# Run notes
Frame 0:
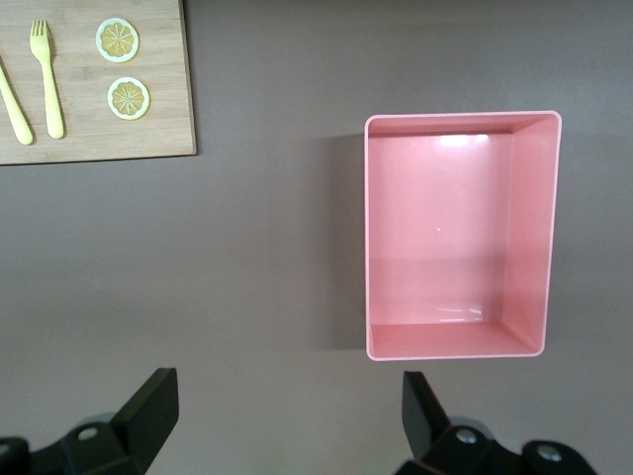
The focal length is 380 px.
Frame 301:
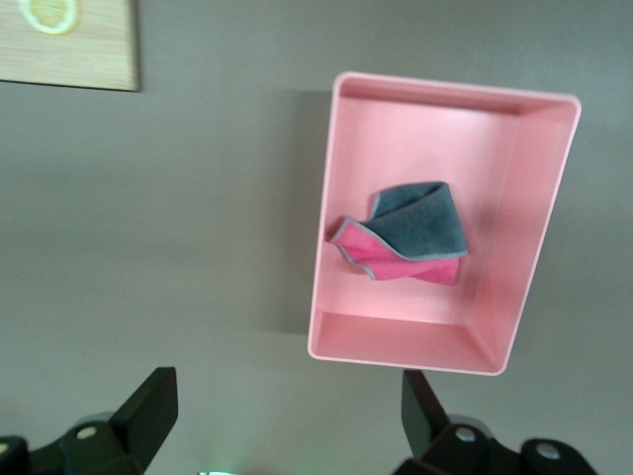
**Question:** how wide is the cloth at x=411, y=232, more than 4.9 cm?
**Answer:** Yes.

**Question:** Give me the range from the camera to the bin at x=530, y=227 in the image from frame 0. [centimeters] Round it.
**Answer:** Somewhere near 54 cm.

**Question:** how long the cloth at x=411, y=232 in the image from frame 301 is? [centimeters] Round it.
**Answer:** around 17 cm

